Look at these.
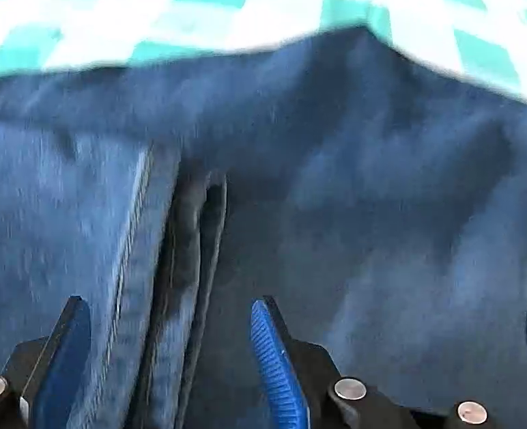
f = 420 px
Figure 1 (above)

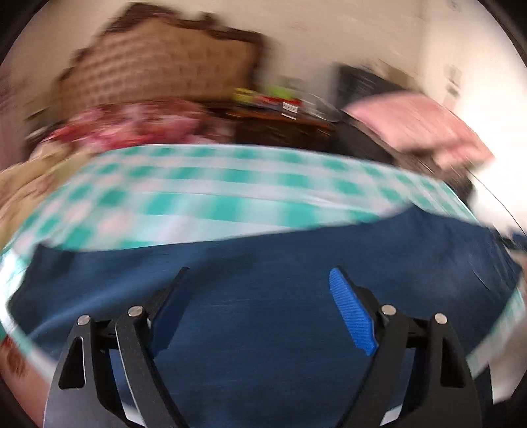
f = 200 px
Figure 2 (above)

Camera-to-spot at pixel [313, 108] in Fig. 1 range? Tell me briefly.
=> Close to 19.9 cm.
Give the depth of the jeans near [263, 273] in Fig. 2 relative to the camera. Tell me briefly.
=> 20.0 cm from the camera.
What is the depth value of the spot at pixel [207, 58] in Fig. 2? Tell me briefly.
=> About 100.9 cm.
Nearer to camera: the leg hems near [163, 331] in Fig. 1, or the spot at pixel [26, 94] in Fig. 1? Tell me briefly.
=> Should be the leg hems near [163, 331] in Fig. 1.
